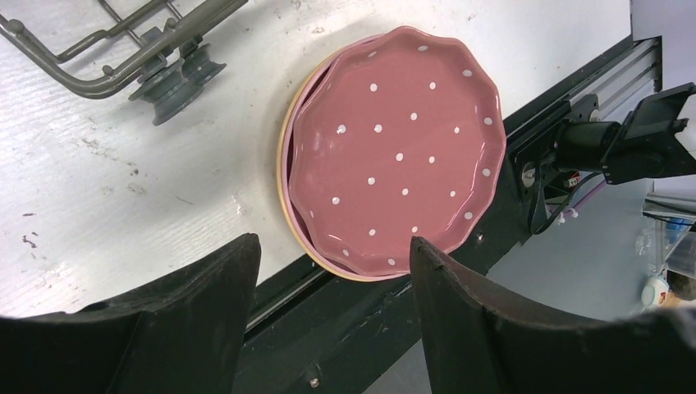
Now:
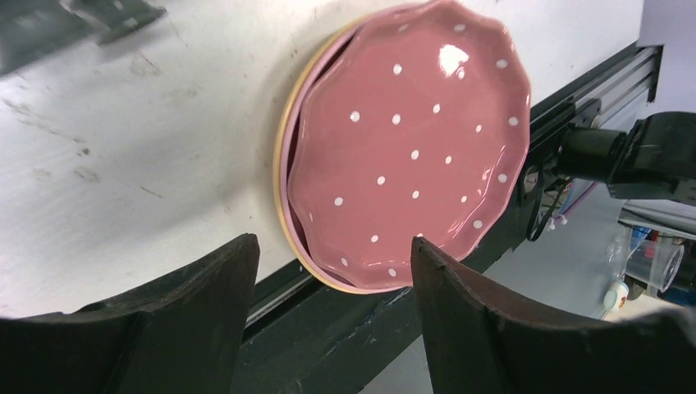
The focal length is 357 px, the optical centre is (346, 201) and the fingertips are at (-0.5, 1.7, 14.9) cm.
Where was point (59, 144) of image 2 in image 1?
[118, 167]
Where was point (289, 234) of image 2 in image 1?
[294, 229]
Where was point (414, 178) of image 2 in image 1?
[402, 177]
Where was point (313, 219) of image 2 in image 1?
[314, 216]
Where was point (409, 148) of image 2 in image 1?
[393, 151]
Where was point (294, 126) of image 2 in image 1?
[289, 140]
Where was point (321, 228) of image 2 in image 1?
[322, 224]
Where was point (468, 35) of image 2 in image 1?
[432, 53]
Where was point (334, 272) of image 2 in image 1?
[338, 261]
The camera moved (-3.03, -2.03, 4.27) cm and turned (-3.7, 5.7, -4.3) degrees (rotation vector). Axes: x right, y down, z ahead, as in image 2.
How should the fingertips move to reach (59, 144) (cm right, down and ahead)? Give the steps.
Match in image 1: (118, 167)
Lens distortion: small
With the camera's turn undone = (118, 167) rotated by (3.7, -5.7, 4.3) degrees = (66, 120)
Shift in y = 120 − 144 = -24 px
Pixels from centre = 120 − 201 = -81 px
Depth = (focal length × move down − pixels from centre × move ahead) / shift = (357 × (-2.03) − (-81) × 4.27) / (-24) = (-724.71 − (-345.87)) / (-24) = -378.84 / (-24) = 15.8 cm
Right of the camera ≈ -12.9 cm
Down from the camera ≈ -2.6 cm
Offset = (right, down, depth) − fingertips = (-12.9, -2.6, 15.8) − (-0.5, 1.7, 14.9) = (-12.4, -4.3, 0.9) cm
Would closing now pinch that exact spot? no
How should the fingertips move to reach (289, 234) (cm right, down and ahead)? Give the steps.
Match in image 1: (294, 229)
Lens distortion: small
With the camera's turn undone = (294, 229) rotated by (3.7, -5.7, 4.3) degrees = (256, 201)
Shift in x = 256 − 289 = -33 px
Pixels from centre = 256 − 346 = -90 px
Depth = (focal length × move right − pixels from centre × move ahead) / shift = (357 × (-3.03) − (-90) × 4.27) / (-33) = (-1081.71 − (-384.3)) / (-33) = -697.41 / (-33) = 21.1 cm
Right of the camera = (x − centre x) × depth / focal length = (289 − 346) × 21.1 / 357 = -3.4 cm
Down from the camera = (y − centre y) × depth / focal length = (234 − 201) × 21.1 / 357 = 2.0 cm
Offset = (right, down, depth) − fingertips = (-3.4, 2.0, 21.1) − (-0.5, 1.7, 14.9) = (-2.9, 0.3, 6.2) cm
Would closing now pinch that exact spot? no
